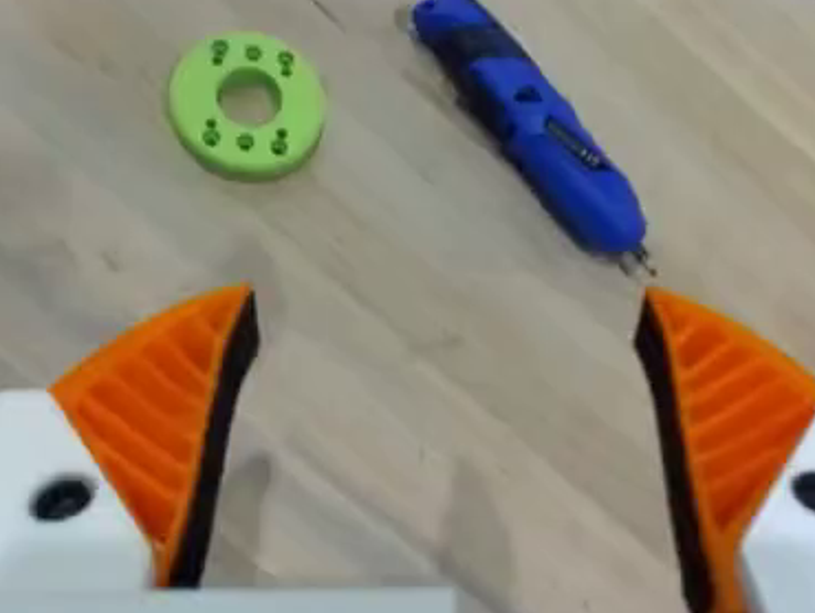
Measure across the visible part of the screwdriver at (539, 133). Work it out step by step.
Physical size ≈ 4.9 cm
Edges: (510, 157), (572, 108)
Apparent size = √((572 − 510)² + (157 − 108)²) = 79 px
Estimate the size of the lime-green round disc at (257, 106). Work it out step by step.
Physical size ≈ 8.9 cm
Edges: (168, 106), (324, 106)
Apparent size = 324 − 168 = 156 px
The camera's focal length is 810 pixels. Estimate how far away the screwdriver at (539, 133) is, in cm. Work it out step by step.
Depth = focal length × physical size / apparent size = 810 × 4.9 / 79 = 50.2 cm
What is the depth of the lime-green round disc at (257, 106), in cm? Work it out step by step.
Depth = focal length × physical size / apparent size = 810 × 8.9 / 156 = 46.2 cm
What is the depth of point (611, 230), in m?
0.499
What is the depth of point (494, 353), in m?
0.493
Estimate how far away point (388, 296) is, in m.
0.484
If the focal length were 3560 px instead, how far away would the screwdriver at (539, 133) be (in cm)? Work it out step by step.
Depth = focal length × physical size / apparent size = 3560 × 4.9 / 79 = 220.8 cm
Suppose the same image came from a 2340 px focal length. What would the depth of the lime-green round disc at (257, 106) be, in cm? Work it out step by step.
Depth = focal length × physical size / apparent size = 2340 × 8.9 / 156 = 133.5 cm
